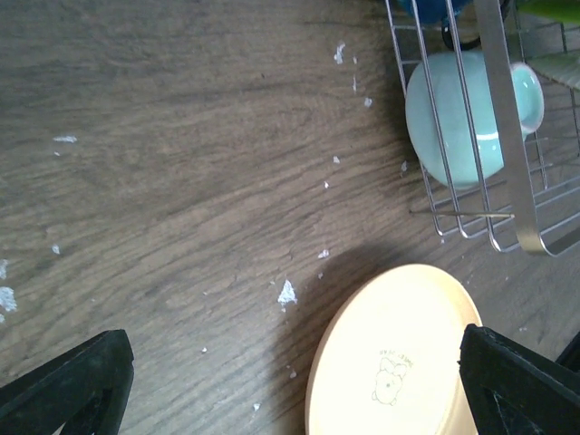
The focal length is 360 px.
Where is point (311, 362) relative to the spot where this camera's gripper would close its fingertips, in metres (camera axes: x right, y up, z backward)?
(0.013, -0.071, -0.170)

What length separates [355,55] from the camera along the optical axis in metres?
0.299

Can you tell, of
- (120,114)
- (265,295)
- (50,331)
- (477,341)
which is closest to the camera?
(477,341)

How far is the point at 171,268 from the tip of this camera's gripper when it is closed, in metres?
0.143

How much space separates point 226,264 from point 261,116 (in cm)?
10.6

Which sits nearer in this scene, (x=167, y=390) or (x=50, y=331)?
(x=50, y=331)

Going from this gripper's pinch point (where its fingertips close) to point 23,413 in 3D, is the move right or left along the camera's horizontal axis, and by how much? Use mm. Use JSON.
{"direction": "left", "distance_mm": 46}

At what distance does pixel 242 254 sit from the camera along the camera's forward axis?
0.789 feet

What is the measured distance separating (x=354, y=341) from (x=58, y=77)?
0.261 meters

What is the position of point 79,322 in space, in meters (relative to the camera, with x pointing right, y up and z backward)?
(-0.116, -0.055, -0.191)

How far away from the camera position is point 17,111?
7.13 inches

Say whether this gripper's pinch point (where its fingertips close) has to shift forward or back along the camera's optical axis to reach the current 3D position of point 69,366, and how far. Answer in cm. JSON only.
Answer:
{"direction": "back", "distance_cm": 2.5}

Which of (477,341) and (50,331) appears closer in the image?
(477,341)

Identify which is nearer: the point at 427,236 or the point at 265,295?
the point at 265,295

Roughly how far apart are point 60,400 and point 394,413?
0.972 feet

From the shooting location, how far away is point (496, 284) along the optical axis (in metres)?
0.389

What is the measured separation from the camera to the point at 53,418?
66 millimetres

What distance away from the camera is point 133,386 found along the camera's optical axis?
0.203 m

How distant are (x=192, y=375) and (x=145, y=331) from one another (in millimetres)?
42

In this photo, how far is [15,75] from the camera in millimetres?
181

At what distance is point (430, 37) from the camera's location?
0.349m

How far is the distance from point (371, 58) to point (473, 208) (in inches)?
7.42

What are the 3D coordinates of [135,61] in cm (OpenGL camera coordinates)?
(-9.5, 9.6, -21.1)

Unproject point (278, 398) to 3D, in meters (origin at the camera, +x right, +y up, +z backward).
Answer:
(-0.011, -0.126, -0.250)

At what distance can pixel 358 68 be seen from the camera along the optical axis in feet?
0.984

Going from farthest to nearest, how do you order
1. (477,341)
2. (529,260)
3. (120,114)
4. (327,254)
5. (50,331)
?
(529,260) > (327,254) > (120,114) > (50,331) > (477,341)

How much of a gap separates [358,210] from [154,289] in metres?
0.167
